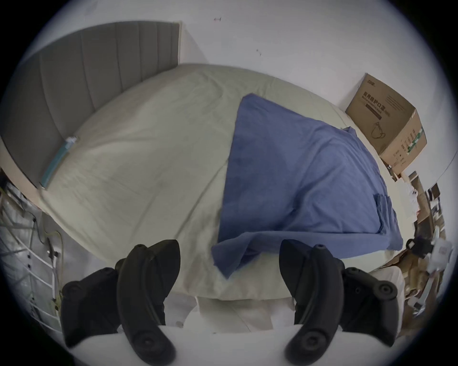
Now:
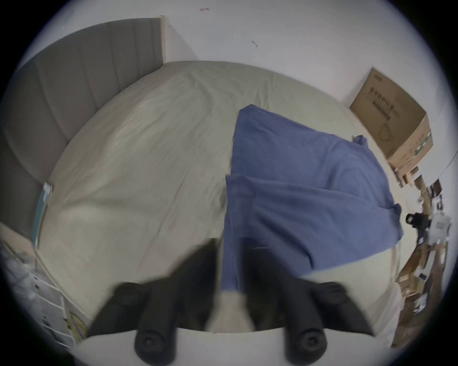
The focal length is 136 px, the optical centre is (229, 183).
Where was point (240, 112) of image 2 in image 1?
[243, 98]
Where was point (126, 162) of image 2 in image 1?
[156, 118]
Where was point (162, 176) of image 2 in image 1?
[185, 125]
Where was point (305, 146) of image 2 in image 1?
[293, 123]
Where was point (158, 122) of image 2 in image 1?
[181, 99]
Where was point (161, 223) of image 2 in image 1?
[181, 147]
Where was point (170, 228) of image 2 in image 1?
[188, 150]
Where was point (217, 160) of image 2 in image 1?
[225, 120]
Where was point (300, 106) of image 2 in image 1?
[293, 101]
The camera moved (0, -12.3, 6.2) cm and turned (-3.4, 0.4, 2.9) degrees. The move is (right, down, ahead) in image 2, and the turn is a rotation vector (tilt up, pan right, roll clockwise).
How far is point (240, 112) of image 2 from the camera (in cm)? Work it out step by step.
Match in image 1: (243, 98)
Lens distortion: too large to triangulate
Depth ~ 30.0 cm
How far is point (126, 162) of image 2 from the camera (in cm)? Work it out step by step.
Match in image 1: (156, 118)
Lens distortion: too large to triangulate
Depth ~ 19.2 cm
